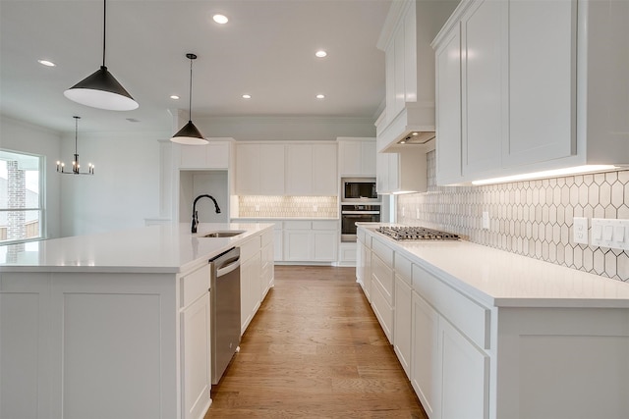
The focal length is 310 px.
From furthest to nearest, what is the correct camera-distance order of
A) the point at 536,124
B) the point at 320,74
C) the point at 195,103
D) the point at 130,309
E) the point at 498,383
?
the point at 195,103, the point at 320,74, the point at 130,309, the point at 536,124, the point at 498,383

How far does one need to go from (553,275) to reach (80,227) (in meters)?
9.28

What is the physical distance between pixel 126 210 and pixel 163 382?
7.29m

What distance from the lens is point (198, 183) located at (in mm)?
6684

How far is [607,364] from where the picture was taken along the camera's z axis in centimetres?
100

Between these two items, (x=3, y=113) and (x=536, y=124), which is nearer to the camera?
(x=536, y=124)

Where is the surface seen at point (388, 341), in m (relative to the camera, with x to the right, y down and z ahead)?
(0.65, 1.17, 2.72)

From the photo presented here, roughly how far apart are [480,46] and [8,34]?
15.1ft

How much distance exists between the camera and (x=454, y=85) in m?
1.94

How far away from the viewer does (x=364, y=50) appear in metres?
3.66

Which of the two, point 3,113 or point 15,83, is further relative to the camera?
point 3,113

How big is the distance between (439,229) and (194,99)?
457 cm

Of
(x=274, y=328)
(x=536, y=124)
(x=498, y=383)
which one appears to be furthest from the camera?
(x=274, y=328)

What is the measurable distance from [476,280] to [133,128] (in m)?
8.09

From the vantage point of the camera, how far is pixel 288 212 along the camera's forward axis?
6.46 metres

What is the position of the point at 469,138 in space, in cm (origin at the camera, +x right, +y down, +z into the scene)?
(88, -40, 176)

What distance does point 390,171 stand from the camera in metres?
4.02

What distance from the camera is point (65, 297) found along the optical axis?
57.5 inches

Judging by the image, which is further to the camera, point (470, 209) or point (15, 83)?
point (15, 83)

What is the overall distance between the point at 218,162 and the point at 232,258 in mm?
4104

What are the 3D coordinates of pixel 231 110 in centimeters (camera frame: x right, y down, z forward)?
(-161, -193, 602)

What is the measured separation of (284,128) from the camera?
650 centimetres

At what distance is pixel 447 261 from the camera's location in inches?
62.8
